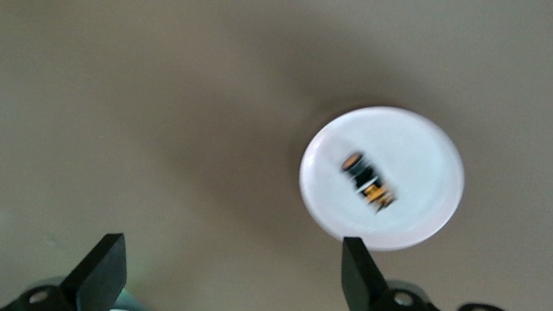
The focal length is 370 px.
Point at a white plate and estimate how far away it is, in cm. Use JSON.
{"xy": [410, 152], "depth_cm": 43.4}
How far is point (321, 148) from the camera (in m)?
0.461
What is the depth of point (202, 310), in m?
0.595
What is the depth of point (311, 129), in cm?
46.4
